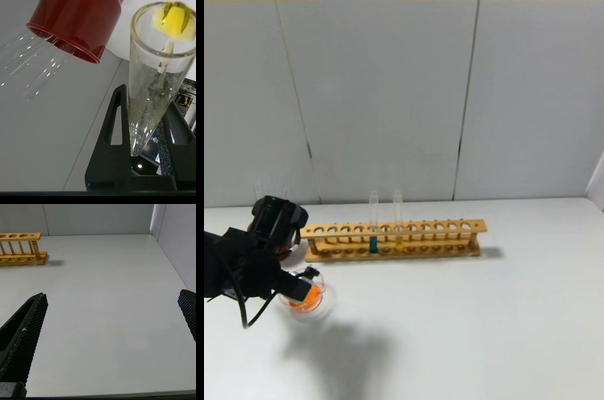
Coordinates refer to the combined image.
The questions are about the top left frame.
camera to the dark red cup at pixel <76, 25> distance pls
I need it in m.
0.165 m from the camera.
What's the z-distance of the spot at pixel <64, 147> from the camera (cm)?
Maybe 53.8 cm.
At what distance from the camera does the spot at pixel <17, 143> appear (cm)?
The camera is 43.3 cm from the spot at pixel <17, 143>.
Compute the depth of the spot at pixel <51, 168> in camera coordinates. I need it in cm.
Roughly 52.8 cm from the viewpoint.
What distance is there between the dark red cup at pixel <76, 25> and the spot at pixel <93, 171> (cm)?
Best guess: 13.5 cm.
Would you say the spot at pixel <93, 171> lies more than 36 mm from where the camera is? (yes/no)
yes
